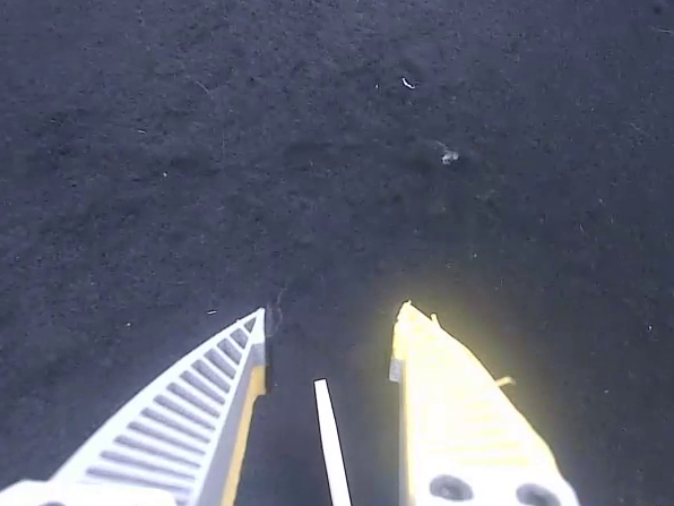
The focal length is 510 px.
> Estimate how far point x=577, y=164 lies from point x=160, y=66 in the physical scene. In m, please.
0.19 m
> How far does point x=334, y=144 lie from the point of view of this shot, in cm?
21 cm
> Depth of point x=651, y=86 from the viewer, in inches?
11 in
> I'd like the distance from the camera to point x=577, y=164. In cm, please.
25 cm
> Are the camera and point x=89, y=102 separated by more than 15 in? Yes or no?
no
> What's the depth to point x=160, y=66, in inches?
8 in
